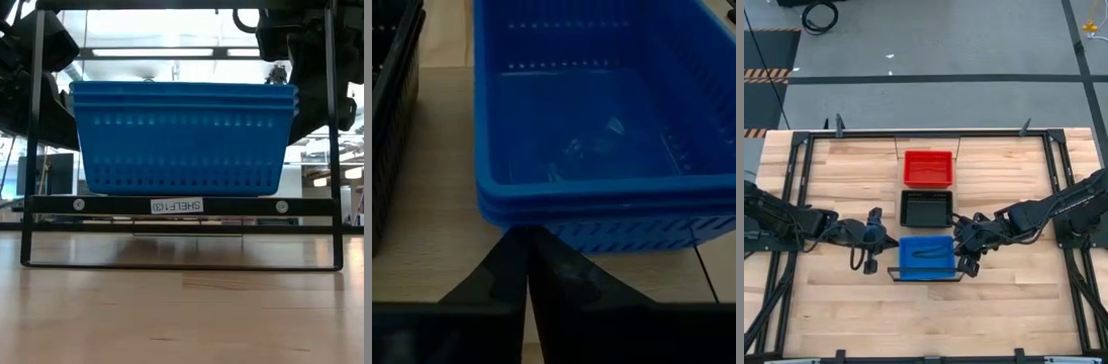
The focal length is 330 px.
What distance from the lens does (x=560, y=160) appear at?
19.9 centimetres

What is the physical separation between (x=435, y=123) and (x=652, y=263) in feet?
0.53

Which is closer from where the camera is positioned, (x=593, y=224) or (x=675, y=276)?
(x=593, y=224)

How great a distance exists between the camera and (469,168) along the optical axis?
197 mm

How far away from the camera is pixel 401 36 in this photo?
0.504 ft

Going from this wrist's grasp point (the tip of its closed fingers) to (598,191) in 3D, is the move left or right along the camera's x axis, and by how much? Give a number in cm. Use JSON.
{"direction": "right", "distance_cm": 2.0}

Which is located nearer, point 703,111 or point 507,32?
point 703,111

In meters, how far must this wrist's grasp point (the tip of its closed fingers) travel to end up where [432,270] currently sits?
0.07

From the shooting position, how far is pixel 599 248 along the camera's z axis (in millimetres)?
158

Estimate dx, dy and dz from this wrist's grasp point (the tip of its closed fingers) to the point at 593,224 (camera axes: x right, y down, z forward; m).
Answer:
(0.021, -0.005, 0.013)

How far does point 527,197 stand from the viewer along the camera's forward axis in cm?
9.7

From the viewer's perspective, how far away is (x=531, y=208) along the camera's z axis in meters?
0.10

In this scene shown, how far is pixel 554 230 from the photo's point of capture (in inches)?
4.70

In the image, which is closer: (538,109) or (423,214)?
(423,214)

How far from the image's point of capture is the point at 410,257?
0.511 feet

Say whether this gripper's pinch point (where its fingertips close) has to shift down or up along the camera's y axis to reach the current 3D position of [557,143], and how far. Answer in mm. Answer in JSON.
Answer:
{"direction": "up", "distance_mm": 44}

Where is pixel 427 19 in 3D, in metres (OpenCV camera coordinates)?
(-0.157, -0.202, 0.387)

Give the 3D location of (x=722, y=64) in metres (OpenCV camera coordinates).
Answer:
(0.076, -0.054, 0.164)

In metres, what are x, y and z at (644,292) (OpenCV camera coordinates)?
(0.042, 0.053, 0.163)

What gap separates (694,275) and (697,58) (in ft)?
0.36

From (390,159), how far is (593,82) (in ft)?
0.50

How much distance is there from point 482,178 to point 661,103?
0.16m

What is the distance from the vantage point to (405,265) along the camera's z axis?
153 mm

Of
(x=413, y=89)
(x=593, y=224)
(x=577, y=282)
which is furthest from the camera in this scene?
(x=413, y=89)

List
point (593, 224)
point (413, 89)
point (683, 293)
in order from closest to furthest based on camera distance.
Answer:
point (593, 224), point (683, 293), point (413, 89)

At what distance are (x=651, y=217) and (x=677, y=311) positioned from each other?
0.08m
